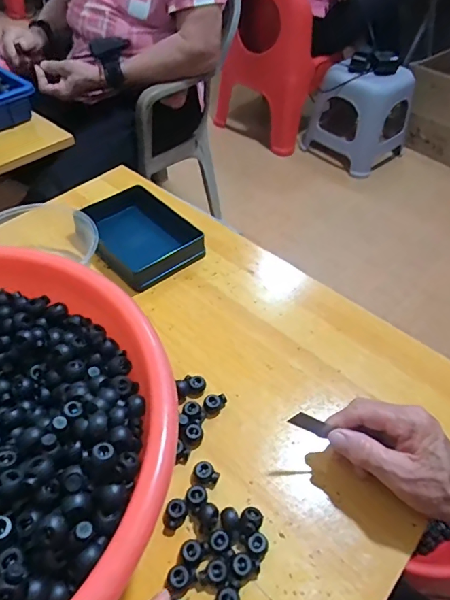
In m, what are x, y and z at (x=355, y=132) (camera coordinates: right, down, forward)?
(0.453, -0.581, 1.573)

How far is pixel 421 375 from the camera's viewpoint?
18.39 inches

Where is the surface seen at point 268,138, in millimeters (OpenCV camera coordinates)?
(167, -626, 1752)

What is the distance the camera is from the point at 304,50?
149.9 cm

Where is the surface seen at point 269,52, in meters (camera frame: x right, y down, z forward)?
(0.151, -0.842, 1.537)

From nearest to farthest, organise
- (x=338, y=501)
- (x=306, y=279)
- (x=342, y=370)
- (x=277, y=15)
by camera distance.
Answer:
1. (x=338, y=501)
2. (x=342, y=370)
3. (x=306, y=279)
4. (x=277, y=15)

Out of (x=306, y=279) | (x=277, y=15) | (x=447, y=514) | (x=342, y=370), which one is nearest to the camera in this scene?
(x=447, y=514)

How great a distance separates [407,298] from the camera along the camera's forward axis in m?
1.254

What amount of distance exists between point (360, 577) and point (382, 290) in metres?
1.013

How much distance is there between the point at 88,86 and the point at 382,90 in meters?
1.000

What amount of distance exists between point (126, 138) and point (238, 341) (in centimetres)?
68.7

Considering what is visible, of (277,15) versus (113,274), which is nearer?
(113,274)

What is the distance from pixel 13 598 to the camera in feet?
0.836

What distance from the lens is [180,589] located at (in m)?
0.331

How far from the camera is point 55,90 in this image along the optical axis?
2.986ft

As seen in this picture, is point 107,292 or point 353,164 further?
point 353,164

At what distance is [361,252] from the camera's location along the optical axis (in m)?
1.387

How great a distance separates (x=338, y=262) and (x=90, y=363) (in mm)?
1104

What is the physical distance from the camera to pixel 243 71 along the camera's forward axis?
5.327ft

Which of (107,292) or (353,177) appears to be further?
(353,177)

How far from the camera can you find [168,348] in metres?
0.483

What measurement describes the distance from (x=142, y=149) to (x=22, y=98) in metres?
0.283

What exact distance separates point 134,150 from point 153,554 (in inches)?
33.78
